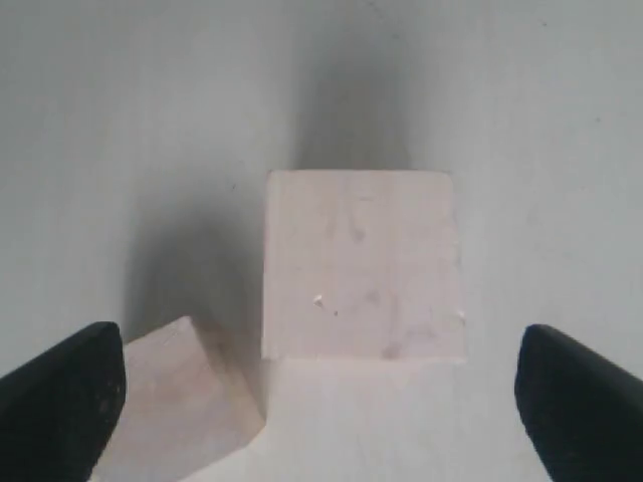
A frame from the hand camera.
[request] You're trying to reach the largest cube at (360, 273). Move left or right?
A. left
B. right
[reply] B.
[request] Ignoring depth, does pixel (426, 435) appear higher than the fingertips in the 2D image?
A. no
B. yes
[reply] A.
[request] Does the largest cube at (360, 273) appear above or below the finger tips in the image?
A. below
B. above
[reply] B.
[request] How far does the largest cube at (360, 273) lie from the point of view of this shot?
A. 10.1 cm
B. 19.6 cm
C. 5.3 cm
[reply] B.
